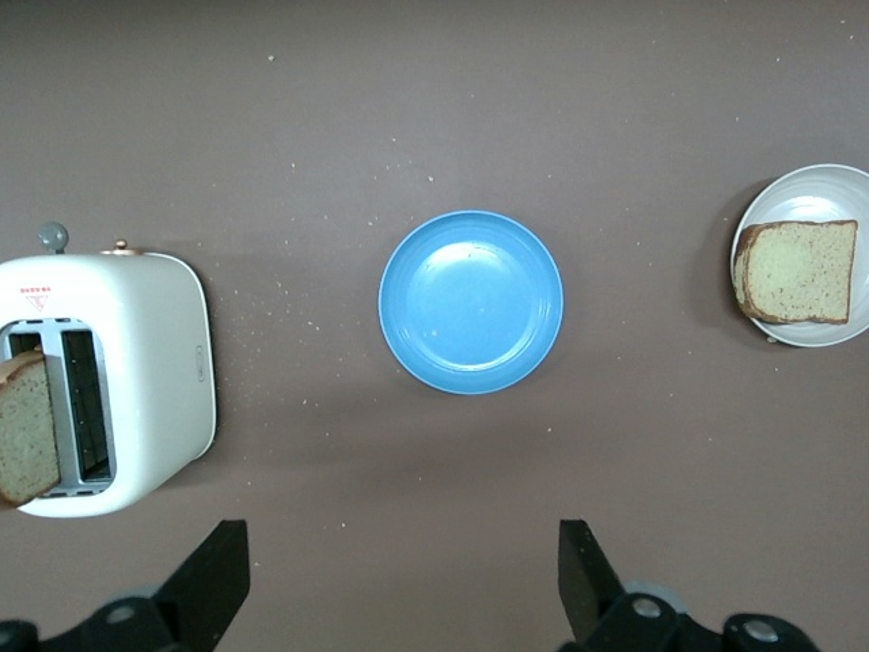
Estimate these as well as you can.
Operator: Which side of the toaster do I nudge, left or right, so it ends up closer to the middle of the image?
Robot: Left.
Operator: A hand reaching in from which edge of the photo is less likely to knock the toaster, right or left?
Robot: Right.
